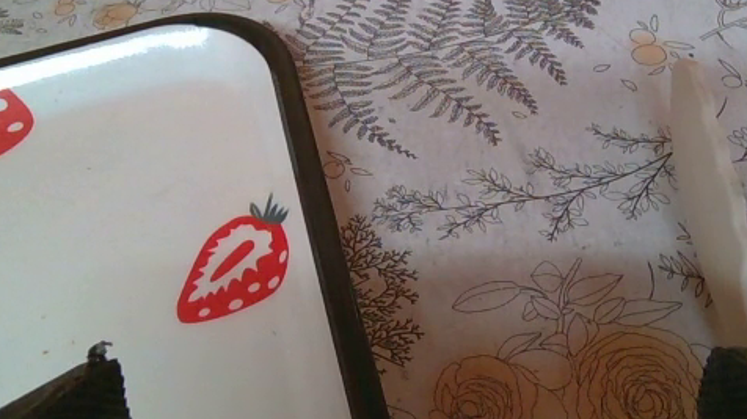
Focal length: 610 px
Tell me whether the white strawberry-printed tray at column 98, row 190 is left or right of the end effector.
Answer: Left.
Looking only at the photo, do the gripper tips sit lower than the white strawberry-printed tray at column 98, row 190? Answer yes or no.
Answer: Yes.
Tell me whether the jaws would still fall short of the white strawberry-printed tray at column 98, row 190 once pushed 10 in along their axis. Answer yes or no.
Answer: No.
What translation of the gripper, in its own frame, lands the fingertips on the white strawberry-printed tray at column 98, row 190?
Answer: Left: 4.1 in, down: 0.9 in, forward: 4.3 in.
